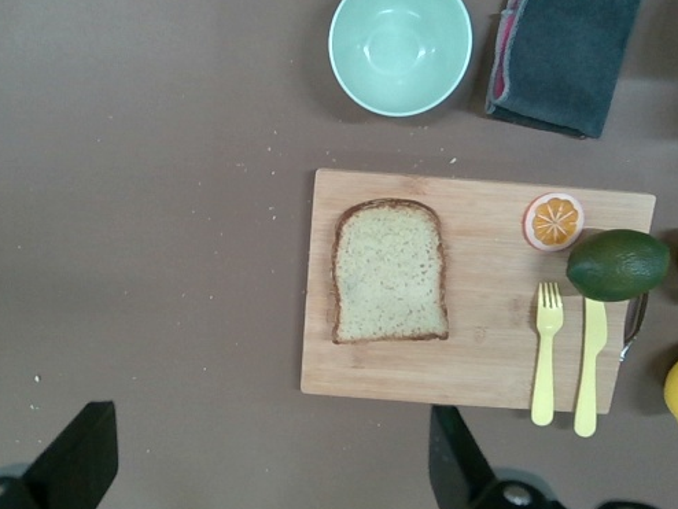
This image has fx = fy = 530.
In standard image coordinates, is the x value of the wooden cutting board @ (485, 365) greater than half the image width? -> yes
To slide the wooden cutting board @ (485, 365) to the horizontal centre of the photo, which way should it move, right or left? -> left
